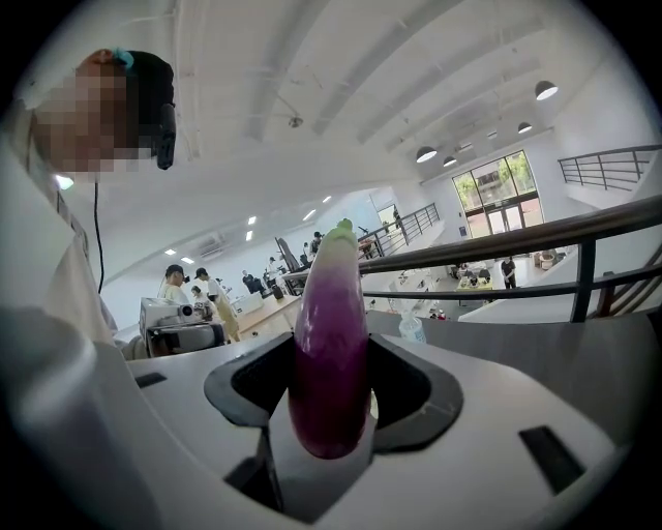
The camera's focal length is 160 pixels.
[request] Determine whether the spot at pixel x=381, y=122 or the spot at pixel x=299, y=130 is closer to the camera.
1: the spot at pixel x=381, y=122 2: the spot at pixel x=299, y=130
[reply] 2
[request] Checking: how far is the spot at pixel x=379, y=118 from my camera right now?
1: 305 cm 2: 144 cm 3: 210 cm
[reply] 1
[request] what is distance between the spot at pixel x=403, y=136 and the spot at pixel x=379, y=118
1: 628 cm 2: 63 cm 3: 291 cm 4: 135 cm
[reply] 4
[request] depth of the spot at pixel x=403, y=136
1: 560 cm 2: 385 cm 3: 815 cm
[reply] 2
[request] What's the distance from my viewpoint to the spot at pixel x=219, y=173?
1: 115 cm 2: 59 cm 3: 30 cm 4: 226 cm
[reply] 4
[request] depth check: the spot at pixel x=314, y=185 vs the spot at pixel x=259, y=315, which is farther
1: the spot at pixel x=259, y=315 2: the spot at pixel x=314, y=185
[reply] 2
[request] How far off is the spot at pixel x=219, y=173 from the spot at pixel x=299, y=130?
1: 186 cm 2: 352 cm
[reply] 1
